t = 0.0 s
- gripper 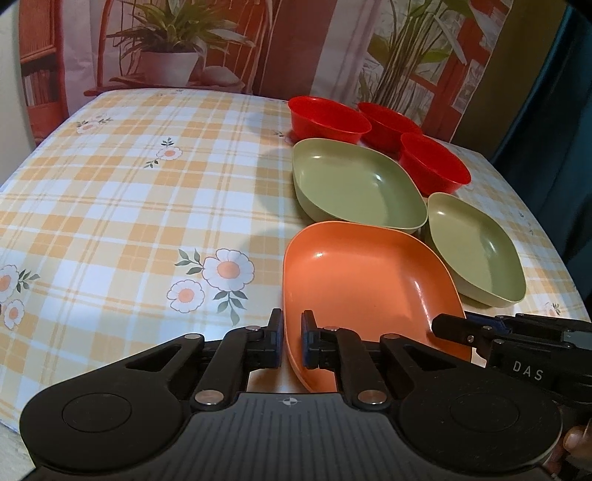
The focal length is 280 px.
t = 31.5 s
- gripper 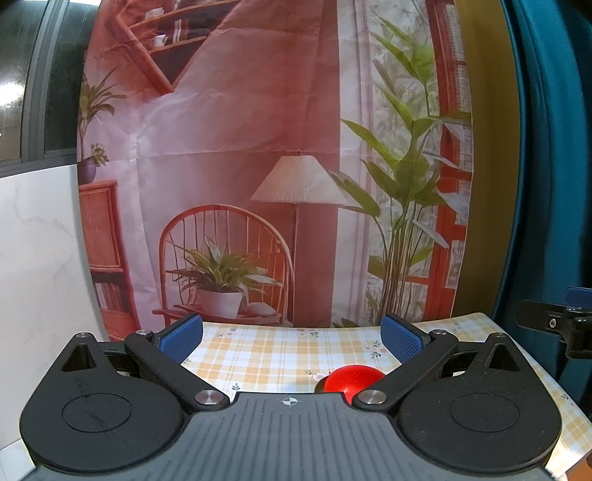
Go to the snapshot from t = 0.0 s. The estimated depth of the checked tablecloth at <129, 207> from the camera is 21.3cm.
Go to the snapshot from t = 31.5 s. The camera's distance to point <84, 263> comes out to 82.4cm.
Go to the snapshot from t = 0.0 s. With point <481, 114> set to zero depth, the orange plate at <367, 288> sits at -32.2cm.
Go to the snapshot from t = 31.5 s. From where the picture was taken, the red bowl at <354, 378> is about 39.7cm away.
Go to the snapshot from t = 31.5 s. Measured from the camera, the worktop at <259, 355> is 56.1cm away.
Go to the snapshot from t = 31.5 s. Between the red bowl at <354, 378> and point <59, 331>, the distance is 101.5cm.
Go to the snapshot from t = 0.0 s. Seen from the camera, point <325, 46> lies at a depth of 43.6cm.
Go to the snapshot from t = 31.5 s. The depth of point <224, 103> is 59.5cm.
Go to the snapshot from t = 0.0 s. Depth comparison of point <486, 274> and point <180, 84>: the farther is point <180, 84>.
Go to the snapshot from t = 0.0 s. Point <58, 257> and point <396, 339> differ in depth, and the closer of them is point <396, 339>.
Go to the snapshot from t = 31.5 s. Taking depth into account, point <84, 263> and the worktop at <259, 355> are 77.3cm apart.
